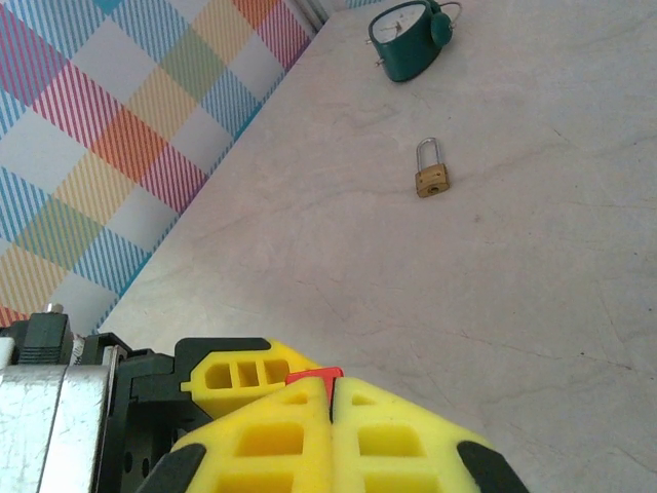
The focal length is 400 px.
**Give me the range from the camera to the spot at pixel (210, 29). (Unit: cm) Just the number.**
68.3

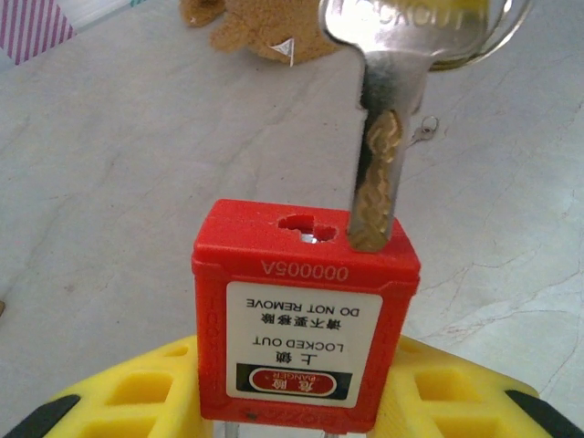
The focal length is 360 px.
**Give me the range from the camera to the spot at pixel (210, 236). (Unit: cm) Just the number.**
6.1

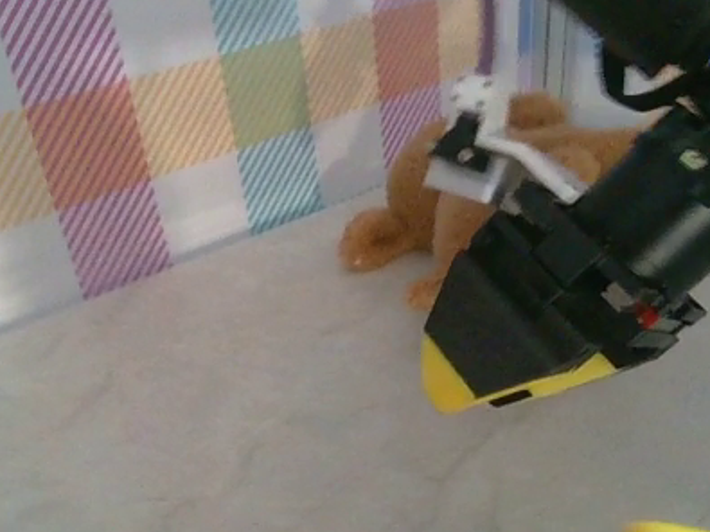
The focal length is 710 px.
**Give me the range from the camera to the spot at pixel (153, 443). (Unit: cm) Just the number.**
42.5

